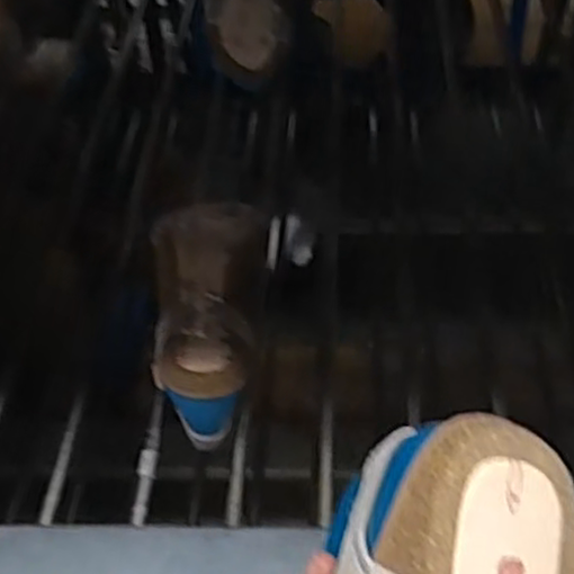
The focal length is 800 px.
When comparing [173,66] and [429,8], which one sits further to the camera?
[429,8]

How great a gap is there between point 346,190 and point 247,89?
11.11 inches

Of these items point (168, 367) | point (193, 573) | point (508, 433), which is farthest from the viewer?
point (168, 367)

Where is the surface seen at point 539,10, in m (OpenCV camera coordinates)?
(0.375, -0.409, 1.195)

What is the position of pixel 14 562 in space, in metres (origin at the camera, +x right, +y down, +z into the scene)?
(-0.168, 0.170, 0.488)

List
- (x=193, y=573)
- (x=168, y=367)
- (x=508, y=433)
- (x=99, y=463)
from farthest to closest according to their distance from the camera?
(x=99, y=463)
(x=168, y=367)
(x=193, y=573)
(x=508, y=433)

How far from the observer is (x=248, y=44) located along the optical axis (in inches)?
36.39

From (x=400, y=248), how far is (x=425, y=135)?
159 millimetres

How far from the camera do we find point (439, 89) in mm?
1091

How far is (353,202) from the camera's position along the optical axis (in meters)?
1.149

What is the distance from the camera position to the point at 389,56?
110.4 centimetres

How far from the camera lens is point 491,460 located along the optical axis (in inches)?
9.13

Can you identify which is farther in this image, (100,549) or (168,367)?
(168,367)

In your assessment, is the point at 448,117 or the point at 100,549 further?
the point at 448,117

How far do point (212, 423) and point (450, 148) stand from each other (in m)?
0.666

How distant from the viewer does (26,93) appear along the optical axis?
938 millimetres

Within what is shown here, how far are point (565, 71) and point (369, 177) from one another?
1.147 ft

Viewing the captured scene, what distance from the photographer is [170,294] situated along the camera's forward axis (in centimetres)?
61.7

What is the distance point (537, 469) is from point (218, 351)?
35.5cm

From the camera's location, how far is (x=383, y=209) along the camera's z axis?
1141mm

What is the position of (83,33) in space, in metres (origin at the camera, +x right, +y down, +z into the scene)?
(-0.273, -0.341, 1.097)

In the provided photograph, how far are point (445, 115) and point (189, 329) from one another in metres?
0.637

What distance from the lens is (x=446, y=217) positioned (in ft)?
3.648
